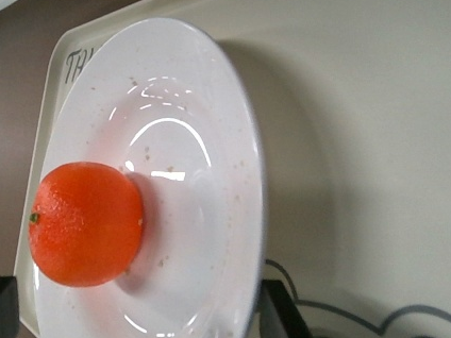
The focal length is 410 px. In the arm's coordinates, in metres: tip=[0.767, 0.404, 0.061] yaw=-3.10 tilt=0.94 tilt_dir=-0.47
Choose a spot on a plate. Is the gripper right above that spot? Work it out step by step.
Plate: at (157, 110)
Where the gripper would land: (225, 282)
Error right in the image ~ -0.043 m
Error up in the image ~ 0.099 m
Image right, in the arm's axes = (cos(yaw), sin(yaw)) = (cos(-3.10), sin(-3.10)) = (-0.999, -0.042)
Image up, in the arm's axes = (-sin(yaw), cos(yaw)) = (0.042, -0.999)
Move = error right * image right + error up * image up = -0.043 * (-0.999, -0.042) + 0.099 * (0.042, -0.999) = (0.047, -0.097) m
Target = tip + move = (0.767, 0.404) + (0.047, -0.097) = (0.814, 0.307) m
Length of the move = sqrt(0.047**2 + (-0.097)**2) = 0.108 m
Lined up (within 0.02 m)? 0.108 >= 0.02, so no
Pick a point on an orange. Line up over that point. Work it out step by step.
Orange: at (86, 214)
Where the gripper would land: (225, 282)
Error right in the image ~ -0.058 m
Error up in the image ~ 0.035 m
Image right, in the arm's axes = (cos(yaw), sin(yaw)) = (cos(-3.10), sin(-3.10)) = (-0.999, -0.042)
Image up, in the arm's axes = (-sin(yaw), cos(yaw)) = (0.042, -0.999)
Move = error right * image right + error up * image up = -0.058 * (-0.999, -0.042) + 0.035 * (0.042, -0.999) = (0.059, -0.033) m
Target = tip + move = (0.767, 0.404) + (0.059, -0.033) = (0.826, 0.371) m
Length of the move = sqrt(0.059**2 + (-0.033)**2) = 0.068 m
Already lined up (within 0.02 m)? 0.068 >= 0.02, so no
